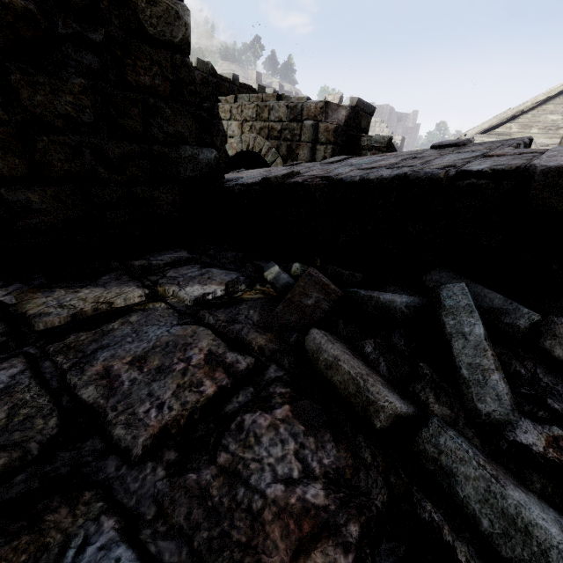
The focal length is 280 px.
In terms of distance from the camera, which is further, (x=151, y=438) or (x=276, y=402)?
(x=276, y=402)

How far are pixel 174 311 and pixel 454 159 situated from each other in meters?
2.43

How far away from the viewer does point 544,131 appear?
11.6m

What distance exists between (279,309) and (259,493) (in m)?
1.26

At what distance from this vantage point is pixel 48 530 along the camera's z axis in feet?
3.11

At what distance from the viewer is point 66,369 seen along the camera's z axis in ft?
5.32

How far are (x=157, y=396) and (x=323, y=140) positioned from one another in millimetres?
7729

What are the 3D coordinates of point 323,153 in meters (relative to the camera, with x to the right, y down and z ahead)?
(1.14, -3.49, 7.68)

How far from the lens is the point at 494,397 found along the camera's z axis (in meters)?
1.24

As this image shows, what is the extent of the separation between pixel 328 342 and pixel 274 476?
741 millimetres

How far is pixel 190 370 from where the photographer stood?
1709 mm

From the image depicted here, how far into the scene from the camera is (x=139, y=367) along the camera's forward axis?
1693mm

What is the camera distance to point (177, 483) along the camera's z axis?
3.68ft

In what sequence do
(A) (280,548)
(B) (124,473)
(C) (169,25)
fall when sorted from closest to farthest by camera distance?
(A) (280,548), (B) (124,473), (C) (169,25)

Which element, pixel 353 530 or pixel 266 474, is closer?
pixel 353 530

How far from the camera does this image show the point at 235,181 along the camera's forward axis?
3891 mm

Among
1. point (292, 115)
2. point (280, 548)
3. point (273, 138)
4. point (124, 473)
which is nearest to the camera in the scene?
point (280, 548)

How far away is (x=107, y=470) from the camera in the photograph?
1.14 meters

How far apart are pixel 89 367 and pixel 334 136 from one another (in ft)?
25.0

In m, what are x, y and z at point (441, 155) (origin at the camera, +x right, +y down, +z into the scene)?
(1.32, -1.04, 2.33)

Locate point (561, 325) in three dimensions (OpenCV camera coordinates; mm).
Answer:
(1372, 218, 1379)

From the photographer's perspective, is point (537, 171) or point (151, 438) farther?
point (537, 171)

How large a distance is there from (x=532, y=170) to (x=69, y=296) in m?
3.26
